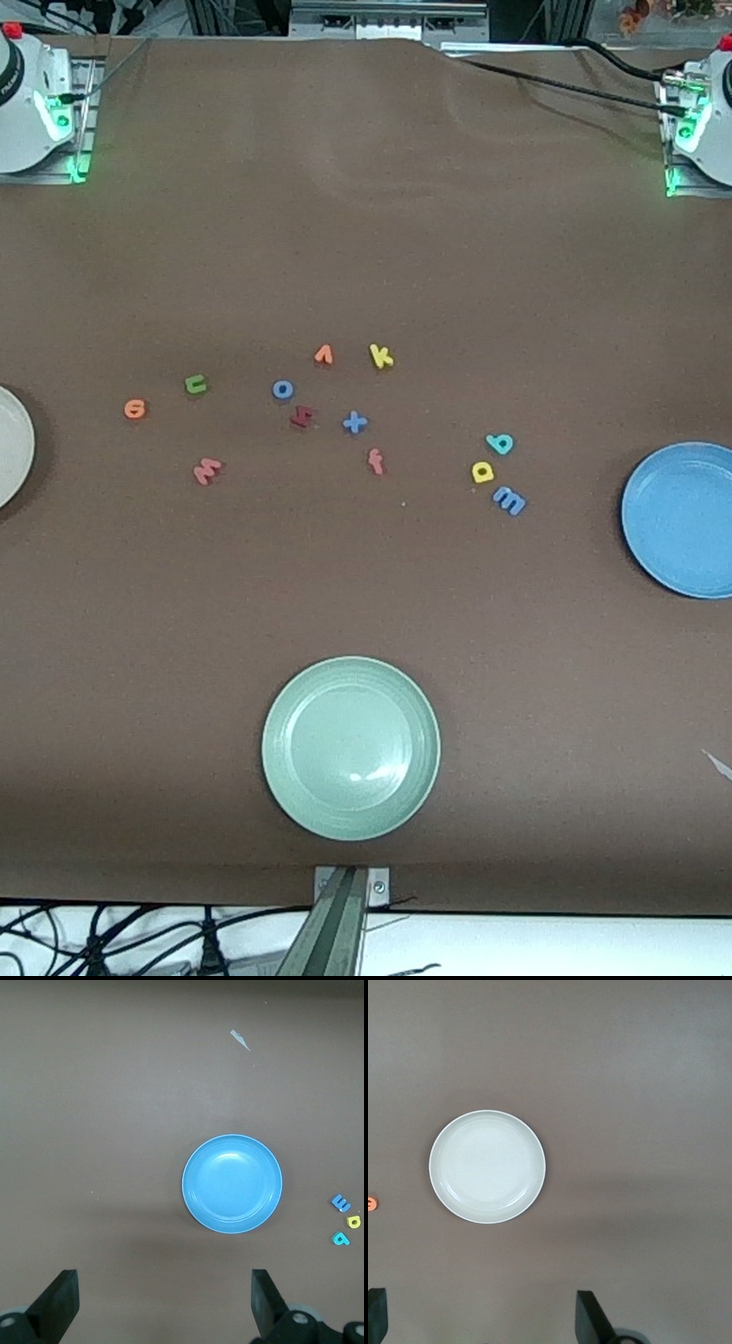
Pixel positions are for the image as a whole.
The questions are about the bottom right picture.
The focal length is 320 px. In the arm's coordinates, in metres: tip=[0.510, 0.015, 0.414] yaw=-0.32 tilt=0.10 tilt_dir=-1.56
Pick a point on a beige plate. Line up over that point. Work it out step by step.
Beige plate: pixel (488, 1167)
Going straight down, the gripper lands at: (488, 1164)
Error right in the image ≈ -0.002 m
Error up in the image ≈ -0.005 m
Image right, in the arm's axes = (cos(yaw), sin(yaw)) = (cos(-0.32), sin(-0.32)) = (0.949, -0.315)
Image up, in the arm's axes = (-sin(yaw), cos(yaw)) = (0.315, 0.949)
Move = error right × image right + error up × image up = -0.002 × (0.949, -0.315) + (-0.005) × (0.315, 0.949) = (-0.003, -0.004) m
New position = tip + move = (0.510, 0.015) + (-0.003, -0.004) = (0.507, 0.011) m
Distance to move = √((-0.003)² + (-0.004)²) = 0.005 m
Lined up already (within 0.02 m)? 0.005 < 0.02, so yes
